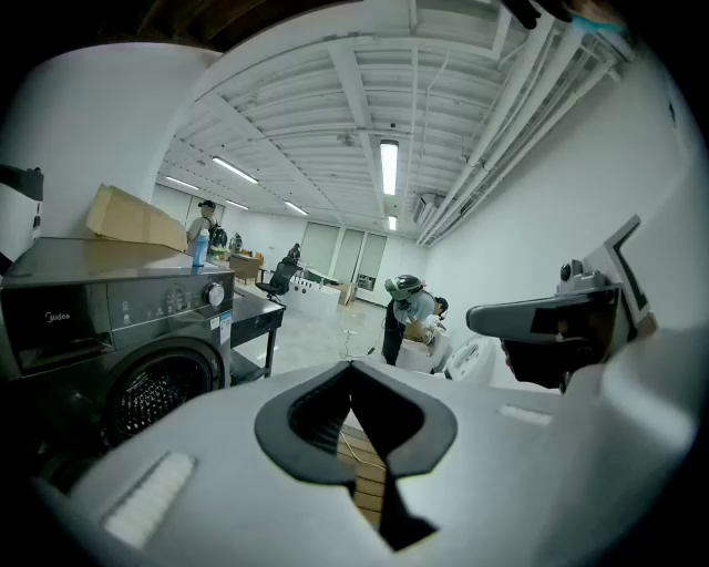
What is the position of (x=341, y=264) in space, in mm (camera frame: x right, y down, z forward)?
(-273, -465, 4908)

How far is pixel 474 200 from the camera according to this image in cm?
202.3

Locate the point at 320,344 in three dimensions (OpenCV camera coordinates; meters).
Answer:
(-0.454, 0.981, 2.401)

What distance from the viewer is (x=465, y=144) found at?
1.349 metres

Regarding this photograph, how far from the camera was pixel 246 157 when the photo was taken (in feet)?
8.398

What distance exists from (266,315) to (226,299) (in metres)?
0.488

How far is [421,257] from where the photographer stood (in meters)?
4.664

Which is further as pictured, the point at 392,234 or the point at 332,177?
the point at 392,234

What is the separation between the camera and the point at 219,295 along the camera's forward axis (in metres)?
0.417

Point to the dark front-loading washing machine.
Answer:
(112, 331)

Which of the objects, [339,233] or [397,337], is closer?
[397,337]

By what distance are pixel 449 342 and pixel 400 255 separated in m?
3.149

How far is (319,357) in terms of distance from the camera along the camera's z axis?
207.2cm

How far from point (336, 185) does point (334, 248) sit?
188.7cm

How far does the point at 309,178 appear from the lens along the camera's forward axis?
3.324 metres

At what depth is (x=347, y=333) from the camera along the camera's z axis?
118.70 inches

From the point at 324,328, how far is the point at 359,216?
340.0 centimetres
